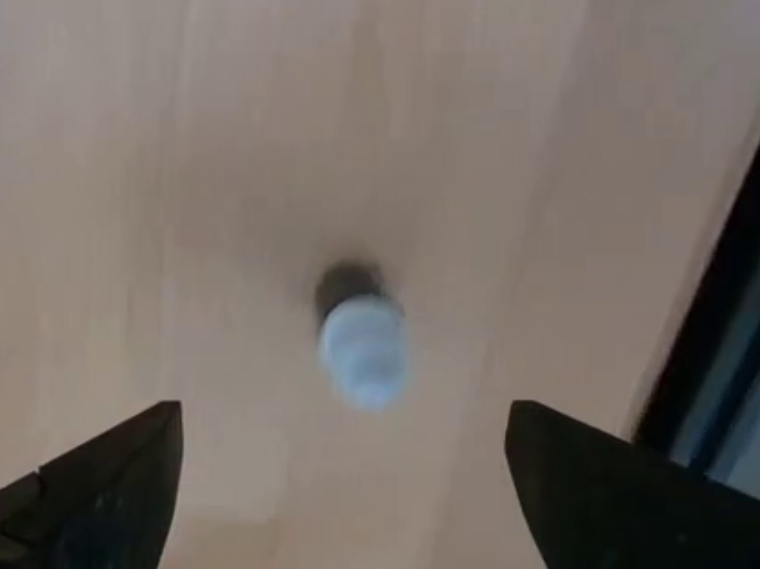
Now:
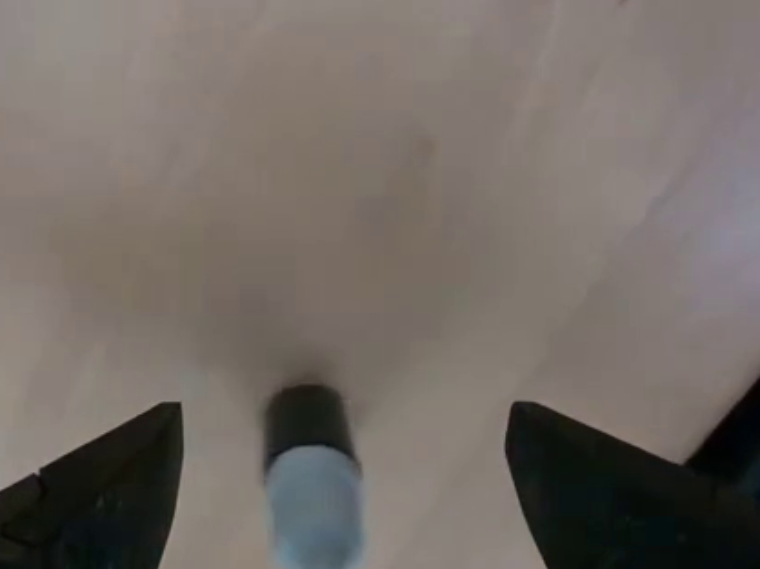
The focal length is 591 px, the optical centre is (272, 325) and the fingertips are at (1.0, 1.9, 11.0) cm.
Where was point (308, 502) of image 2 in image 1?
[357, 340]
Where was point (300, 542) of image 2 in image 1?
[352, 364]
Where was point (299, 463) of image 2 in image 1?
[346, 312]
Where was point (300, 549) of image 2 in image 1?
[353, 368]
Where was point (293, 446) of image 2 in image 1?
[338, 307]
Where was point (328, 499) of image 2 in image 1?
[372, 332]
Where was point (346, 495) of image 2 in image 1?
[389, 328]
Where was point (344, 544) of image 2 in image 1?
[390, 364]
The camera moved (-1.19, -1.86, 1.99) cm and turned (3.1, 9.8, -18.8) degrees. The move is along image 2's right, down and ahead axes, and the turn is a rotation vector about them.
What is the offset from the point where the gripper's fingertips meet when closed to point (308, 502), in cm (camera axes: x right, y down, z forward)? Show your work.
Match in image 1: (357, 340)
Lens distortion: small
Without the rotation = (357, 340) rotated by (-3.1, -9.8, 18.8) degrees = (243, 381)
Shift in y = 381 - 502 = -121 px
Pixels from centre = 381 - 325 = 56 px
Depth = (focal length · move down - pixels from centre · move ahead) / shift = (591 · (-1.86) - 56 · 1.99) / (-121) = (-1099.26 - 111.44) / (-121) = -1210.7 / (-121) = 10.0 cm
Right of the camera = (x - centre x) · depth / focal length = (308 - 272) · 10.0 / 591 = 0.6 cm
Down from the camera = (y - centre y) · depth / focal length = (502 - 325) · 10.0 / 591 = 3.0 cm
From the fingertips = (right, down, depth) - fingertips = (0.6, 3.0, 10.0) - (1.0, 1.9, 11.0) = (-0.4, 1.1, -1.0) cm
Between the fingers? yes
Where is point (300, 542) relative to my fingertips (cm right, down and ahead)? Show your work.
Match in image 1: (352, 364)
Lens distortion: small
Without the rotation = (352, 364) rotated by (-3.1, -9.8, 18.8) degrees = (230, 403)
Shift in y = 403 - 542 = -139 px
Pixels from centre = 403 - 325 = 78 px
Depth = (focal length · move down - pixels from centre · move ahead) / shift = (591 · (-1.86) - 78 · 1.99) / (-139) = (-1099.26 - 155.22) / (-139) = -1254.48 / (-139) = 9.0 cm
Right of the camera = (x - centre x) · depth / focal length = (300 - 272) · 9.0 / 591 = 0.4 cm
Down from the camera = (y - centre y) · depth / focal length = (542 - 325) · 9.0 / 591 = 3.3 cm
From the fingertips = (right, down, depth) - fingertips = (0.4, 3.3, 9.0) - (1.0, 1.9, 11.0) = (-0.6, 1.4, -2.0) cm
Between the fingers? yes
